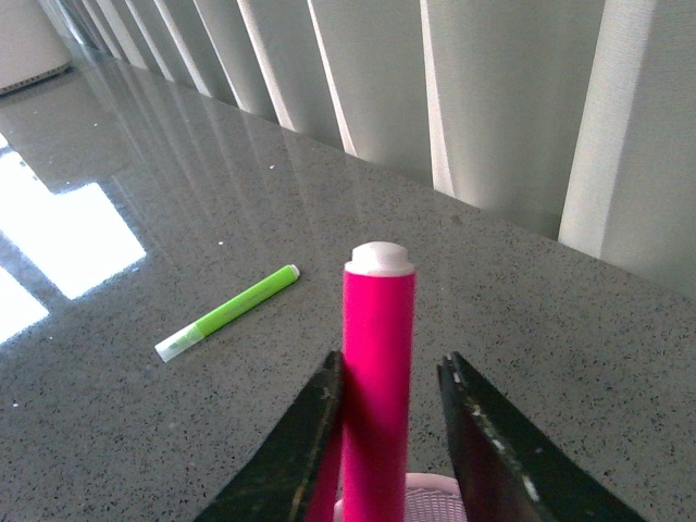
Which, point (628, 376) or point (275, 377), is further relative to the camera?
point (275, 377)

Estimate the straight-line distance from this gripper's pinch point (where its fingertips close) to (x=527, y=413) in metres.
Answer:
0.205

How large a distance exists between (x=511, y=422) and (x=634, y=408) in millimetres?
235

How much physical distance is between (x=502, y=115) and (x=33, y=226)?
0.602 meters

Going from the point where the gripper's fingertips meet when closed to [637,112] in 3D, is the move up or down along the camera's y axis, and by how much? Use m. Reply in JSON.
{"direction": "up", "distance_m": 0.111}

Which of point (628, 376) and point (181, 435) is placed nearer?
point (628, 376)

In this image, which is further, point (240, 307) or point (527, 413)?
point (240, 307)

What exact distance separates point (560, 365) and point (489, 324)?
5.5cm

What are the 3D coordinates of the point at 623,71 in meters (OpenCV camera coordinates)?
(0.151, -0.107, 0.235)

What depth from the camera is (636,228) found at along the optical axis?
31.0 centimetres

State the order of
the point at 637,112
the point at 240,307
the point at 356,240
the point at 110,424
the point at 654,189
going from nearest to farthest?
the point at 637,112 → the point at 654,189 → the point at 110,424 → the point at 240,307 → the point at 356,240

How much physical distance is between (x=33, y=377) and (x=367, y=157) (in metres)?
0.404

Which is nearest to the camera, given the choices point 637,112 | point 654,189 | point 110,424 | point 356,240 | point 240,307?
point 637,112

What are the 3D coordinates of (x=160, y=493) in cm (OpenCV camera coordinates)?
(-12.0, 14.5, 27.4)

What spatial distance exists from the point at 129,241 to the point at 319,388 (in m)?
0.488

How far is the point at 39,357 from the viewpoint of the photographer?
388mm

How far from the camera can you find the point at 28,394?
1.175 ft

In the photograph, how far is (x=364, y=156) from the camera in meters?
0.525

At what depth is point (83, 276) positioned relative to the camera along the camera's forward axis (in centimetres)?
46.7

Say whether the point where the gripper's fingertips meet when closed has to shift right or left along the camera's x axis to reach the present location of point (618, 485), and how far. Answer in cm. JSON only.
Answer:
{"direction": "right", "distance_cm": 13.4}

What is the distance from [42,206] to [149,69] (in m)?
0.565

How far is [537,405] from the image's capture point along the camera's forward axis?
10.50 inches

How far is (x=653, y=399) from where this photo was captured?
253 millimetres

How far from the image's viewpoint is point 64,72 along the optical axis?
1.222m

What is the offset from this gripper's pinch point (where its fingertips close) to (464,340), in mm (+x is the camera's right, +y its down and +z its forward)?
(77, 32, 214)

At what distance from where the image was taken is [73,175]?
0.680 meters

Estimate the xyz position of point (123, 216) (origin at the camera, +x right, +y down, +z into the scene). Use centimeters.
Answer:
(-28.6, -6.3, 54.7)
